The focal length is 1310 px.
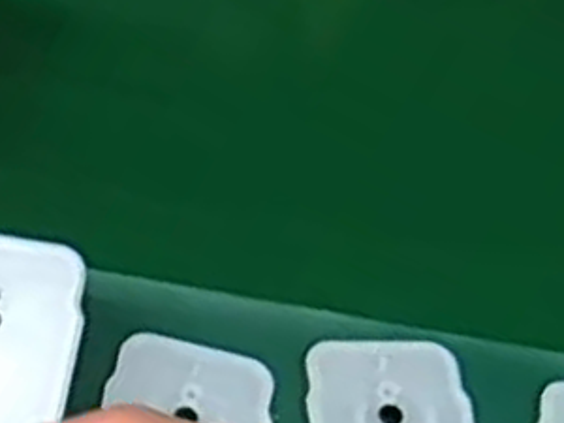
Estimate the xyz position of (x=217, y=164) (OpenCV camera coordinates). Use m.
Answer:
(-0.022, -0.016, 0.446)

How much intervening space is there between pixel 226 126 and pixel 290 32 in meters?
0.06

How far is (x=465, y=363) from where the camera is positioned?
0.38m

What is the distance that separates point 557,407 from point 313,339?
7.0cm

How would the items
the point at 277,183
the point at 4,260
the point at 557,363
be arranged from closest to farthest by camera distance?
the point at 4,260, the point at 557,363, the point at 277,183

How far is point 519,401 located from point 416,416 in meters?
0.03

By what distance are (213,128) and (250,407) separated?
12.6 cm

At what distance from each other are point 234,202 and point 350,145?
0.201 feet

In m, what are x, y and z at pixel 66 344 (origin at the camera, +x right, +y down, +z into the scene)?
(-0.054, 0.033, 0.324)

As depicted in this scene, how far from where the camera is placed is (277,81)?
1.584 feet

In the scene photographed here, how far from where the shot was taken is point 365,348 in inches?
14.85

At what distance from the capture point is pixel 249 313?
1.234 ft

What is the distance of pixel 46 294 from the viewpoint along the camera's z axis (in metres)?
0.33

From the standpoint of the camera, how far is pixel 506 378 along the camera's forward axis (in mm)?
383

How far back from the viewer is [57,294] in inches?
12.81

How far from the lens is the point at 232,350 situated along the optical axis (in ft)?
1.21

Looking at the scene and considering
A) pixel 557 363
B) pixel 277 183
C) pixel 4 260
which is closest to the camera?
pixel 4 260

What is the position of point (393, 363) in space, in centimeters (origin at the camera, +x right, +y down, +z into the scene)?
(3.1, 4.3, 37.6)

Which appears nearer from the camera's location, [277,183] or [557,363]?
[557,363]

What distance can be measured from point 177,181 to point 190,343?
8.3cm

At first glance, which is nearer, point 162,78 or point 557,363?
point 557,363

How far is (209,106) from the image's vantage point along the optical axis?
18.14 inches
